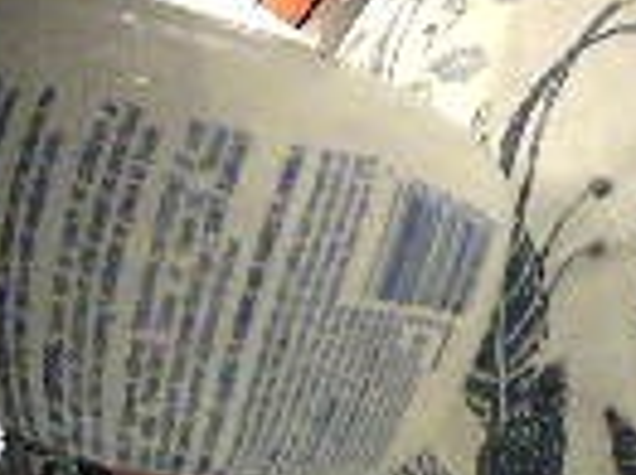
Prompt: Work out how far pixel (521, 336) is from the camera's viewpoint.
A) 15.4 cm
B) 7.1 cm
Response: B

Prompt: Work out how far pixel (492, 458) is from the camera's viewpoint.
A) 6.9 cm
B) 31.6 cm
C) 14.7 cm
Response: A

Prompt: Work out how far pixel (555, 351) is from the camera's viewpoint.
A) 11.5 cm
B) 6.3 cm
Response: B

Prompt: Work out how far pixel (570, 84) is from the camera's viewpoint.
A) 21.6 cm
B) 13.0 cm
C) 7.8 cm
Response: C

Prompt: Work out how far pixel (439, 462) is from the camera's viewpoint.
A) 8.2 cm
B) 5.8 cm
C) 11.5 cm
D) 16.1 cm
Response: A

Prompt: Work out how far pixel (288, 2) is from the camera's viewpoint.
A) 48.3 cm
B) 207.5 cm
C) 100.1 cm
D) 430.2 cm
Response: D

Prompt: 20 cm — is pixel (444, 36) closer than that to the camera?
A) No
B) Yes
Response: B

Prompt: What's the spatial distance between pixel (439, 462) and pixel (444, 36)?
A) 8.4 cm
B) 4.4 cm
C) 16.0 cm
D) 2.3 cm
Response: C

